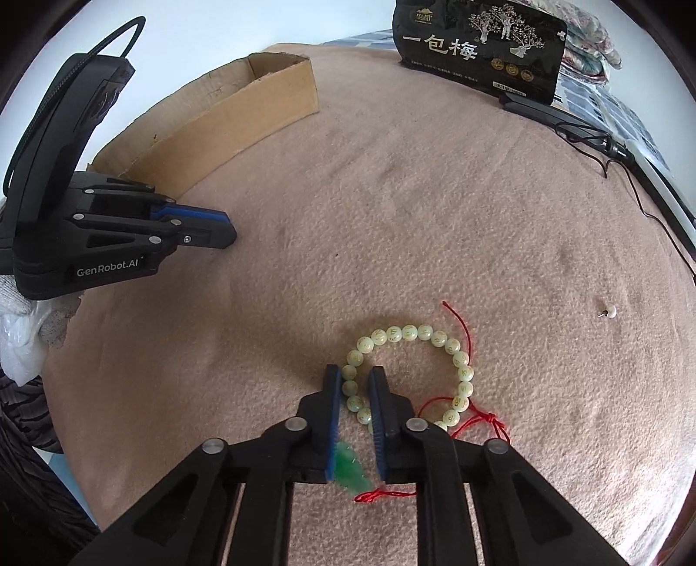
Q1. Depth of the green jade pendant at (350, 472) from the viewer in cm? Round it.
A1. 10 cm

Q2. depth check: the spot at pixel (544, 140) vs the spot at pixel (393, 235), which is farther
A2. The spot at pixel (544, 140)

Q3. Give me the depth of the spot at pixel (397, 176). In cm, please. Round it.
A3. 17 cm

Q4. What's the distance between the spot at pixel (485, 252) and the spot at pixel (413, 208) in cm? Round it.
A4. 5 cm

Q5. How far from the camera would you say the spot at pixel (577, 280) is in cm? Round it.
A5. 13 cm

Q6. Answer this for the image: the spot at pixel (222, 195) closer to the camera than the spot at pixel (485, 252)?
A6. No

